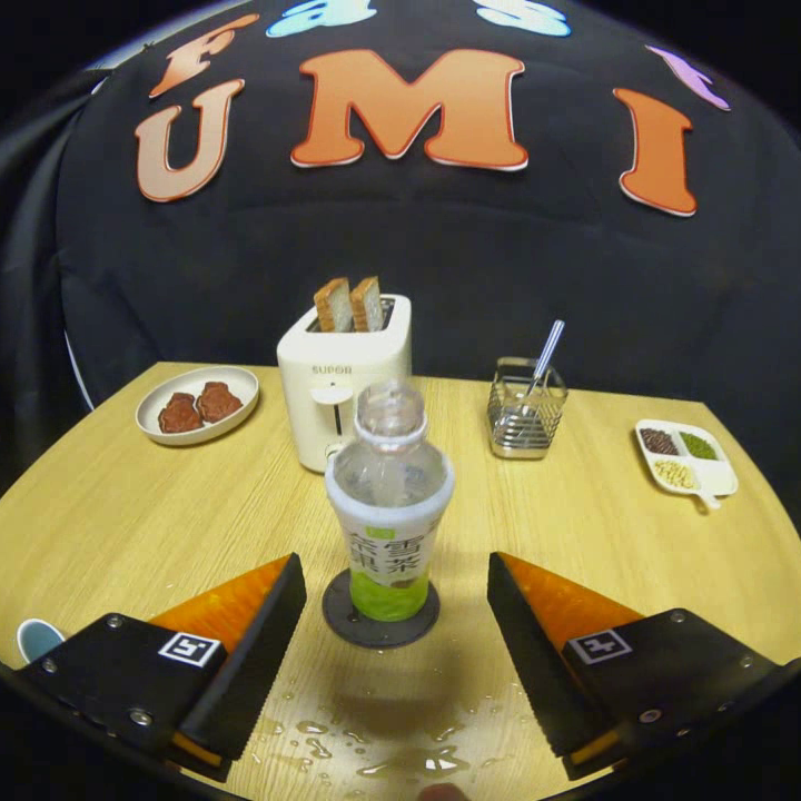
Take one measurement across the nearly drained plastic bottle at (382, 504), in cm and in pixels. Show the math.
Actual size ~ 4.9 cm
Edges: (336, 514), (453, 490)
Apparent size = sqrt((453 - 336)**2 + (514 - 490)**2) = 119 px
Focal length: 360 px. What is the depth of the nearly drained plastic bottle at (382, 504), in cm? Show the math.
Depth = focal length * actual size / apparent size = 360 * 4.9 / 119 = 14.8 cm
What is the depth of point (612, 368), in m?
0.541
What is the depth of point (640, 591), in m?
0.236
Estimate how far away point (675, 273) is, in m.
0.410
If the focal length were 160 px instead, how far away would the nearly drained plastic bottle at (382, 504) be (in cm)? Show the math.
Depth = focal length * actual size / apparent size = 160 * 4.9 / 119 = 6.6 cm
